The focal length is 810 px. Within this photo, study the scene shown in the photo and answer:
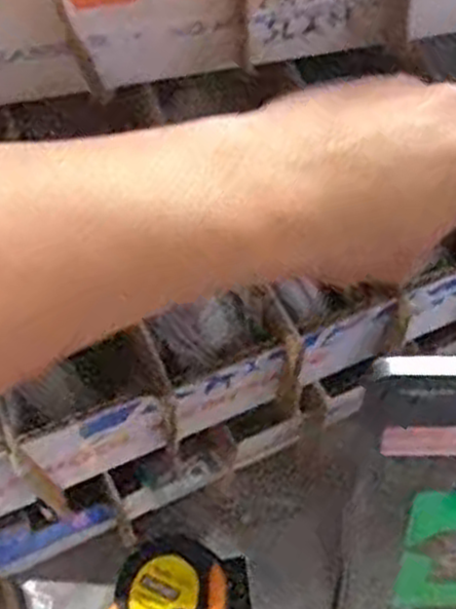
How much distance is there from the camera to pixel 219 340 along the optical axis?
1.266 ft

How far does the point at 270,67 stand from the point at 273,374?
154mm

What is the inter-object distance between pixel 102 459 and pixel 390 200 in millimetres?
219

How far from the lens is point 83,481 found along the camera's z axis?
1.407 ft

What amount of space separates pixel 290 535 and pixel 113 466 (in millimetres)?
188

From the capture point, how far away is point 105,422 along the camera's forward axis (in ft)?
1.23

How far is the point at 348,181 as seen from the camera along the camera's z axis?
25.6 cm

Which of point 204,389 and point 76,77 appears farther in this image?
point 204,389

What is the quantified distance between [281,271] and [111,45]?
0.12m

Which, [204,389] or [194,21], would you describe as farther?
[204,389]

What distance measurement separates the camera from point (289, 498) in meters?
0.57

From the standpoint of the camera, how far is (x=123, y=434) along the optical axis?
0.40 metres

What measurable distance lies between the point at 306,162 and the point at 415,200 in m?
0.04

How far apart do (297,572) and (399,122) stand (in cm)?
38.0

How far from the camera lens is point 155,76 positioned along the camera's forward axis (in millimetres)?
340

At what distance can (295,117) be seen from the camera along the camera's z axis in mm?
272

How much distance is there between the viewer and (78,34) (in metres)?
0.30

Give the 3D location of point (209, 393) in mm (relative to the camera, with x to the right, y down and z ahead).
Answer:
(-8, 42, 397)

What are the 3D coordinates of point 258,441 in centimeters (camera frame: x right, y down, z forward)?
(1.8, 7.8, 47.6)

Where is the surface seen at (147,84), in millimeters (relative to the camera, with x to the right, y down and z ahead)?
(-34, -93, 343)
